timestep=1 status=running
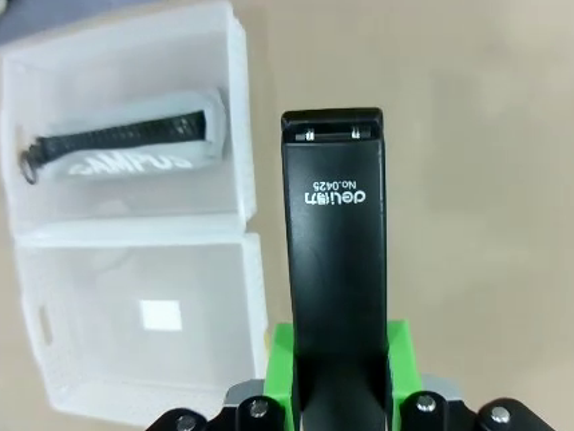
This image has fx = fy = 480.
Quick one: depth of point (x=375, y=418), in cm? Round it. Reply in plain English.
Estimated at 13 centimetres.

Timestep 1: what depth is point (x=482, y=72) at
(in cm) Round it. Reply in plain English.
I'd say 43 centimetres.

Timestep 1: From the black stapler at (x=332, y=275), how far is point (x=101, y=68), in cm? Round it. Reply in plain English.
Roughly 50 centimetres in a straight line.

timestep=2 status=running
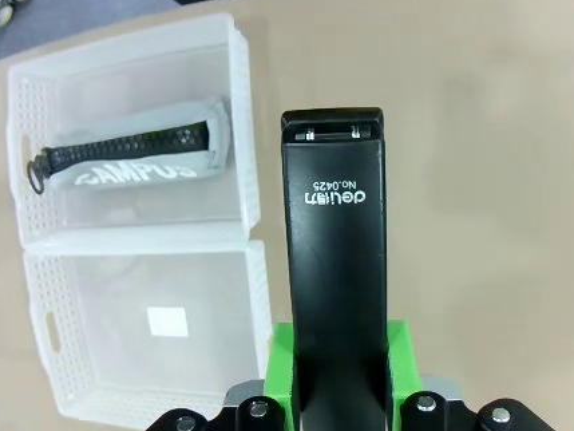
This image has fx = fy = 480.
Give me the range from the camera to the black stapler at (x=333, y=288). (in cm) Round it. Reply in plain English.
Somewhere near 12 centimetres.

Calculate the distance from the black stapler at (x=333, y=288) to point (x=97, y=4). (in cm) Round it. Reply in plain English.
They're about 167 centimetres apart.

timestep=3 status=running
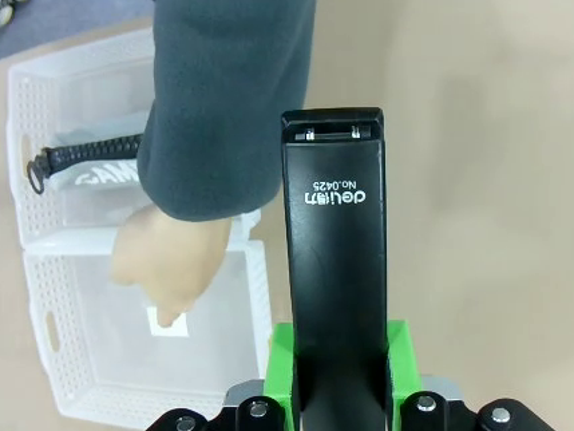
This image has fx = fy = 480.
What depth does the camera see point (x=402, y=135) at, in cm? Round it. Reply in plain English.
Point (x=402, y=135) sits about 46 centimetres away.

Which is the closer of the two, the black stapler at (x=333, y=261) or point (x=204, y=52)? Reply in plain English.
It's the black stapler at (x=333, y=261).

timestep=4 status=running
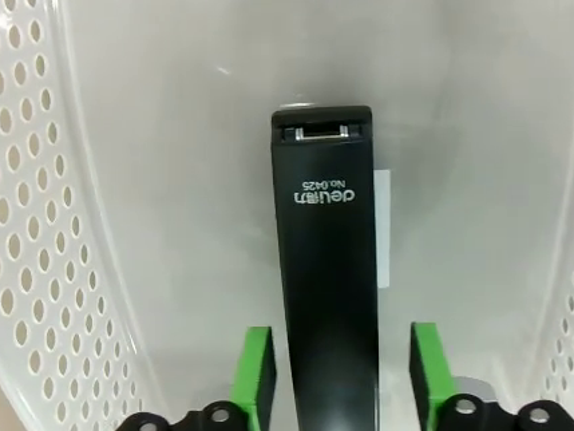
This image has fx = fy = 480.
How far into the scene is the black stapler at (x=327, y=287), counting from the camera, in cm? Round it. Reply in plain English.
Looks like 13 centimetres.

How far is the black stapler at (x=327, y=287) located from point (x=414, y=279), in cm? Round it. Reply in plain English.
About 6 centimetres apart.

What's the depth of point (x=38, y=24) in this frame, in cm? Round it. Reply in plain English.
It's 14 centimetres away.

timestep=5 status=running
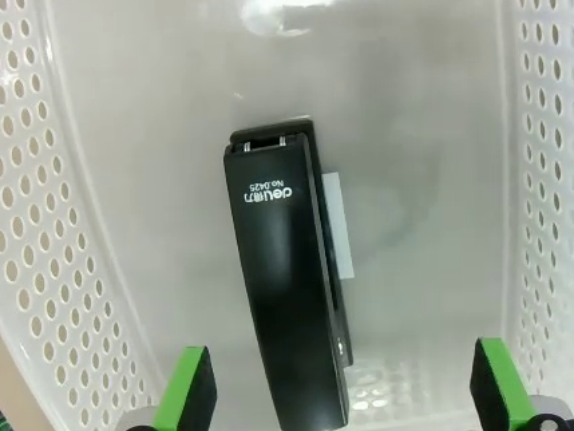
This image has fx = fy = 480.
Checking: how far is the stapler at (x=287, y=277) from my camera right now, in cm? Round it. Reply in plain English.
That's 17 centimetres.

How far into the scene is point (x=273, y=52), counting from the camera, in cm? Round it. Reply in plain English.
18 centimetres, roughly.

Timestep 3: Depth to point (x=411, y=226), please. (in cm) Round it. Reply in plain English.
Maybe 47 centimetres.

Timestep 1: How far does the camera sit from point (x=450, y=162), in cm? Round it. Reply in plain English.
The depth is 45 centimetres.

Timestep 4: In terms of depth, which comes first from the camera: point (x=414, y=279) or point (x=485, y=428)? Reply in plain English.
Should be point (x=485, y=428).

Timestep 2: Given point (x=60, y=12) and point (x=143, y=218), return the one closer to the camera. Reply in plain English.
Point (x=143, y=218) is in front.

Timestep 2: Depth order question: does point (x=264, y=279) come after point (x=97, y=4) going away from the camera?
No.

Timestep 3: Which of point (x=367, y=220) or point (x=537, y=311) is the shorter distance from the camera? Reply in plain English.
Should be point (x=367, y=220).

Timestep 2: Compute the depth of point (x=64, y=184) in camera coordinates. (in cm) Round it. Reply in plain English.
It's about 49 centimetres away.

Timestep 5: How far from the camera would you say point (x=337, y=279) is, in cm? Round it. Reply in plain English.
21 centimetres.

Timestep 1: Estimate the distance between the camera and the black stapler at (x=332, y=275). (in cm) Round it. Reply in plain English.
About 12 centimetres from the camera.

